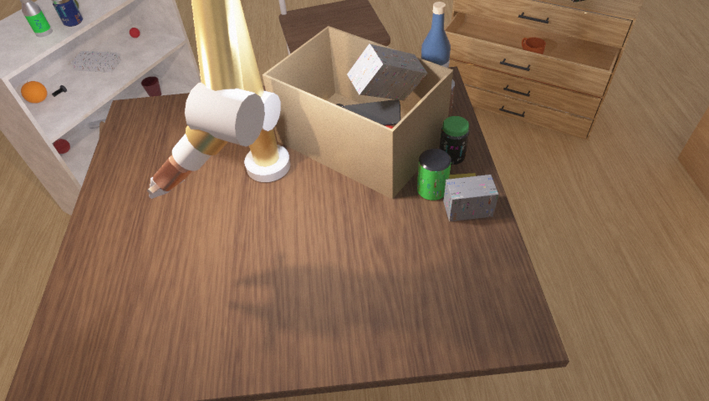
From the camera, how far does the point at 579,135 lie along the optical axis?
7.793 ft

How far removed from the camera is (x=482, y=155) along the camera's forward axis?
1.322m

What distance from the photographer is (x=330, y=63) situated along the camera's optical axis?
144.0 centimetres

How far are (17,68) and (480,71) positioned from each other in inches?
72.95

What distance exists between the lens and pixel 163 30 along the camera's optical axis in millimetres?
2164

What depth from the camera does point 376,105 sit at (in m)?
1.252

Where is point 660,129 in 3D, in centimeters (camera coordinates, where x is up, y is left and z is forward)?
(33.9, -145.4, 240.6)

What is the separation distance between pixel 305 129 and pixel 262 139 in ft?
0.387

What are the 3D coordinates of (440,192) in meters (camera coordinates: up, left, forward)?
(0.019, -0.204, 1.209)

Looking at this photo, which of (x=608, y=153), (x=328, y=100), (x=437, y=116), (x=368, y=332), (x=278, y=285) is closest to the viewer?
(x=368, y=332)

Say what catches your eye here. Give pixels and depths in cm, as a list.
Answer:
- box [386, 73]: 113.3 cm
- jar [455, 138]: 123.3 cm
- can [433, 174]: 115.8 cm

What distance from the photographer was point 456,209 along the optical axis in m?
1.154

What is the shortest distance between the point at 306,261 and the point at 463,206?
0.376 m

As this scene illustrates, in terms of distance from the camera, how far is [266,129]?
117.4 cm

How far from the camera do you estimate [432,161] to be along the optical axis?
1.164 m

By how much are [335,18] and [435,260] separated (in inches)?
62.25

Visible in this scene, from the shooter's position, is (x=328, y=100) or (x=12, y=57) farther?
(x=12, y=57)

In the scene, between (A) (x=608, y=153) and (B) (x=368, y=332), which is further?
(A) (x=608, y=153)
